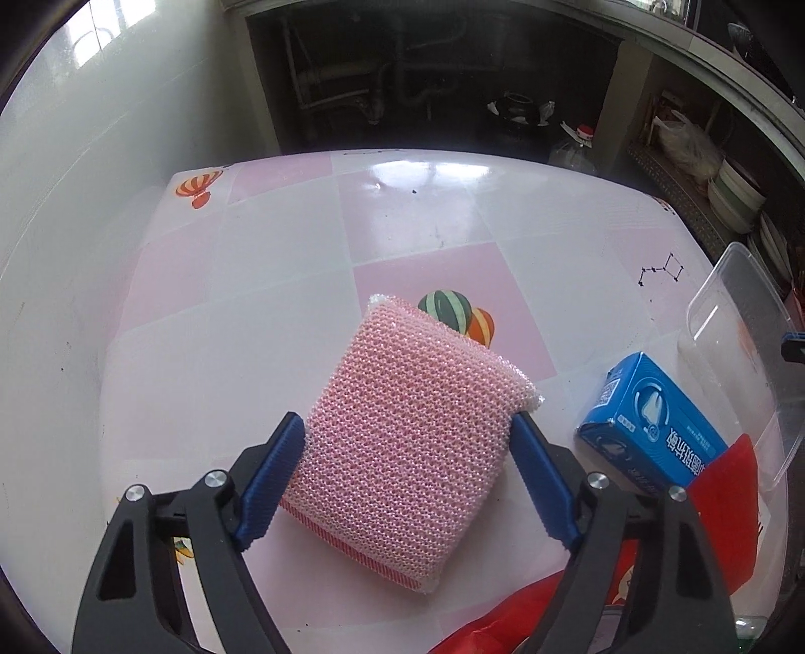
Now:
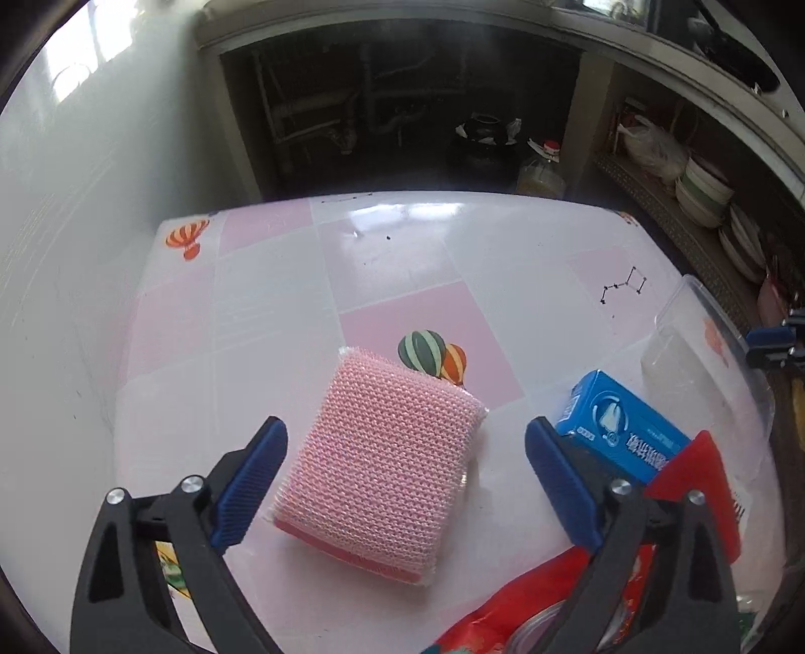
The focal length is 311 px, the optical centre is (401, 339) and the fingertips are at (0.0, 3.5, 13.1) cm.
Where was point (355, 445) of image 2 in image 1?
[370, 424]
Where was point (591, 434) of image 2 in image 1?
[632, 425]
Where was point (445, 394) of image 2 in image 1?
[485, 365]
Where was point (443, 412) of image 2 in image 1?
[482, 388]
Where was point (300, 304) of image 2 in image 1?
[312, 254]
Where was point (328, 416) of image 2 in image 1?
[343, 381]
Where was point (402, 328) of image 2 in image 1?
[424, 287]
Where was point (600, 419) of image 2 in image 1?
[642, 408]
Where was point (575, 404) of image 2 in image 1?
[615, 389]
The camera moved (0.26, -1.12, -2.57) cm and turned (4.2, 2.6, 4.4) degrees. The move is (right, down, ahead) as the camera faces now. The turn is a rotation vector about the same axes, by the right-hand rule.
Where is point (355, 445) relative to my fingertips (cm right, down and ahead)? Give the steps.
Match in image 1: (370, 424)
Lens distortion: small
Corrected for the turn = (370, 424) rotated by (-4.2, -2.6, -4.4) degrees = (362, 452)
Disparity in x = 362 - 355 = 7 px, too small to triangulate
Depth ≈ 13.6 cm
Right of the camera ≈ -2.1 cm
Down from the camera ≈ 4.9 cm
Offset = (right, down, depth) - fingertips = (-2.1, 4.9, 13.6) - (0.0, 3.5, 13.1) = (-2.1, 1.4, 0.5) cm
Between the fingers? maybe
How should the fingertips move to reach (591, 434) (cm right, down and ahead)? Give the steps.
Match in image 1: (632, 425)
Lens distortion: too large to triangulate
Depth ≈ 13.7 cm
Right of the camera ≈ 10.1 cm
Down from the camera ≈ 5.0 cm
Offset = (right, down, depth) - fingertips = (10.1, 5.0, 13.7) - (0.0, 3.5, 13.1) = (10.1, 1.5, 0.6) cm
Between the fingers? no
